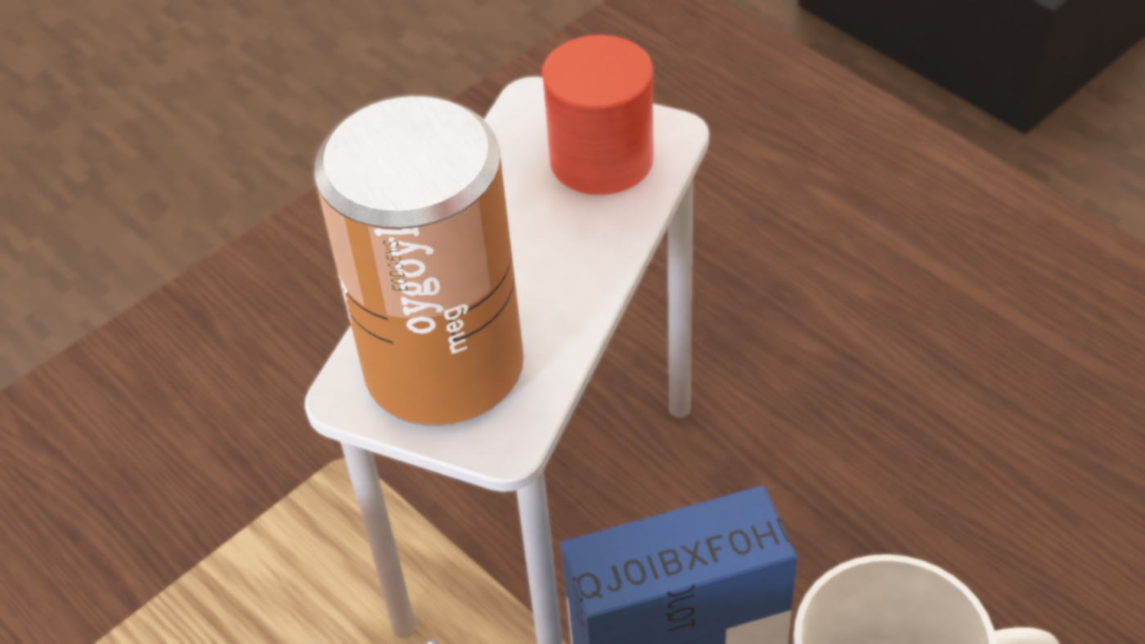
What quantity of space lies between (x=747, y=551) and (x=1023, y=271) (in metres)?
0.396

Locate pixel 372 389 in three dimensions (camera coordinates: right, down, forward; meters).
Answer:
(-0.080, 0.027, 0.624)

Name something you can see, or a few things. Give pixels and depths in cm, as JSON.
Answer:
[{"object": "can", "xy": [424, 257], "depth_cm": 54.7}]

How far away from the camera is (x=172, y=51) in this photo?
2.537m

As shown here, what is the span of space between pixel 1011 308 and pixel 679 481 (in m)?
0.229

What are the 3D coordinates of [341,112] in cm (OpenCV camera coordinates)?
(-35.6, -32.3, 242.0)

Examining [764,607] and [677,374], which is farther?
[677,374]

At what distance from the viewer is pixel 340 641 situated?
2.608 ft

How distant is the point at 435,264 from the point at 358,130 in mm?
57

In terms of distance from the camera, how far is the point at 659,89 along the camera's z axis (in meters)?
1.054

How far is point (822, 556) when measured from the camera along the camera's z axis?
32.02 inches

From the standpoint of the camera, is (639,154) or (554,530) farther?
(554,530)

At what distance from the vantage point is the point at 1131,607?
78.5 centimetres

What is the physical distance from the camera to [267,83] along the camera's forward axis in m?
2.473

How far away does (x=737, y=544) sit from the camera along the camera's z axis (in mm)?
614

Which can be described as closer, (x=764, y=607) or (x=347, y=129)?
(x=347, y=129)

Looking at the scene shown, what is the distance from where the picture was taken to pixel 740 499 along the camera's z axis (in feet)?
2.060

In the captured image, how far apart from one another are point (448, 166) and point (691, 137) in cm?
20.8
